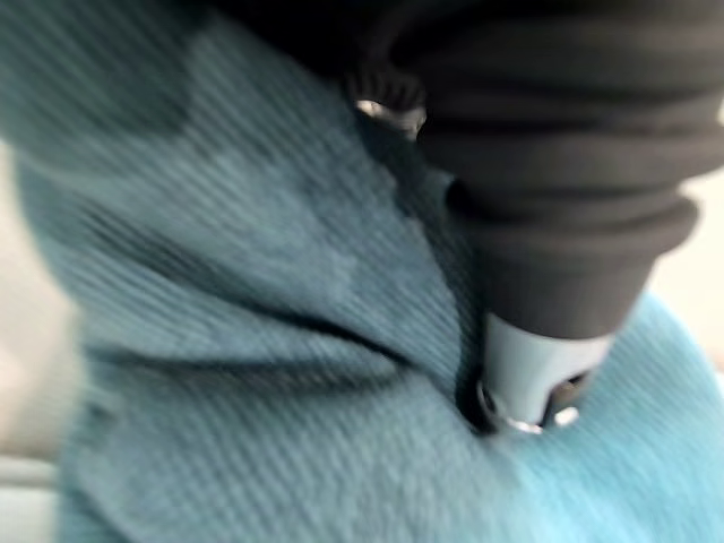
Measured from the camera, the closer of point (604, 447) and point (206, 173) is point (206, 173).
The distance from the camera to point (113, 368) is 72 mm.
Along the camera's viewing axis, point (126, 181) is 61 mm out.
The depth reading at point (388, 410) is 74 mm.
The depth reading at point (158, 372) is 72 mm.
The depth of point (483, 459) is 81 mm.
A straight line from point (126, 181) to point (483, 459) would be 94 mm long.
